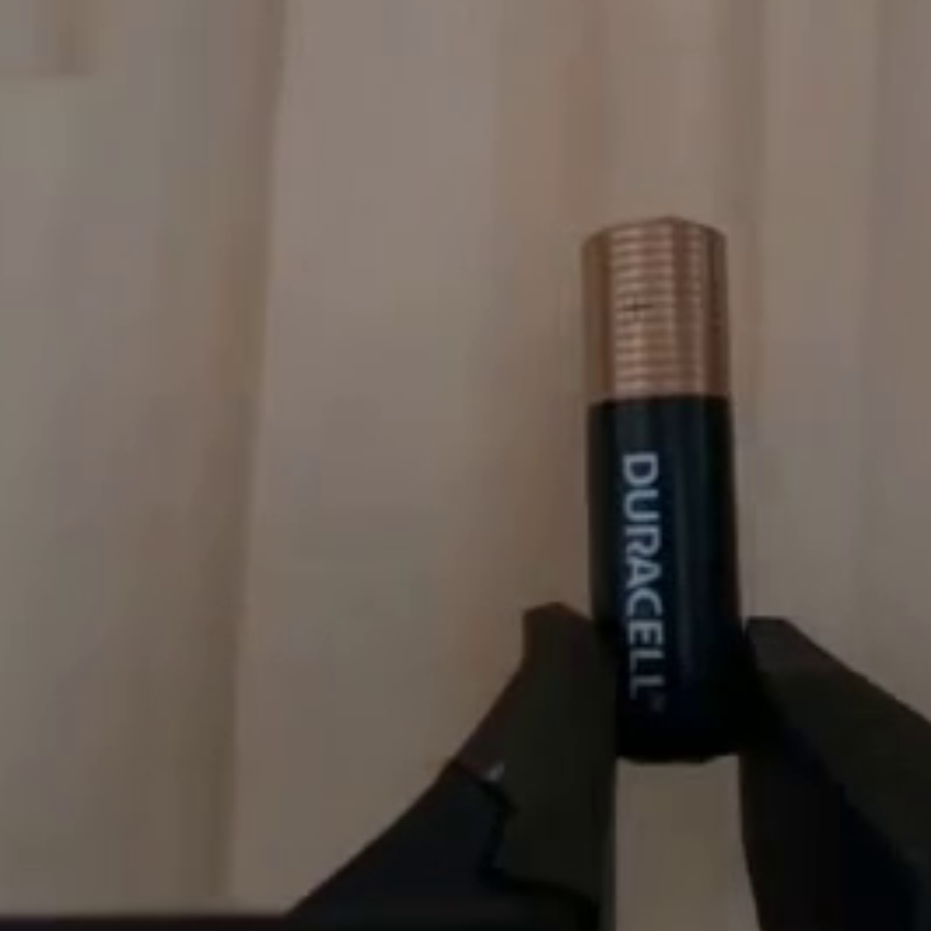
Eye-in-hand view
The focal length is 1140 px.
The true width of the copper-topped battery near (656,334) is 0.5 inches.
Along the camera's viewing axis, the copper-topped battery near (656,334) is 4.0 inches out.
